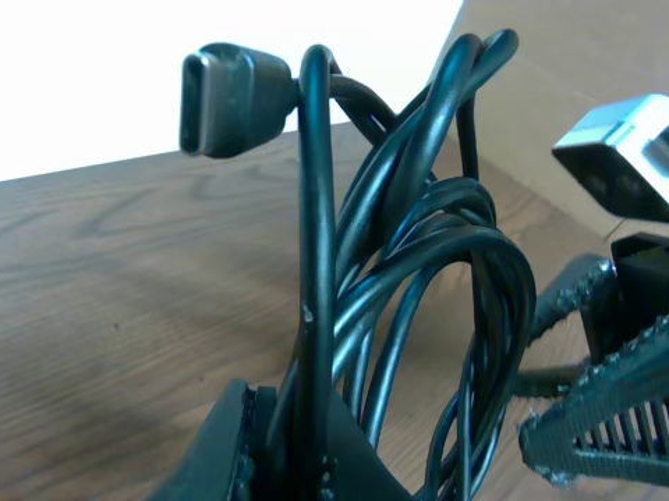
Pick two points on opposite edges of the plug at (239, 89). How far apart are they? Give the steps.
Physical size ≈ 1.7 cm
Edge pixels: (236, 154), (242, 47)
Size in pixels = √((242 − 236)² + (154 − 47)²) = 107 px
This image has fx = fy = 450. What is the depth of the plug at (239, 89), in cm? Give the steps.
Depth = focal length × physical size / size in pixels = 450 × 1.7 / 107 = 7.1 cm
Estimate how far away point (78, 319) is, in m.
0.370
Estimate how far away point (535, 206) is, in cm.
74.3
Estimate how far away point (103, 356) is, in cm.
35.1
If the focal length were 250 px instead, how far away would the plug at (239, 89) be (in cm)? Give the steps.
Depth = focal length × physical size / size in pixels = 250 × 1.7 / 107 = 4.0 cm
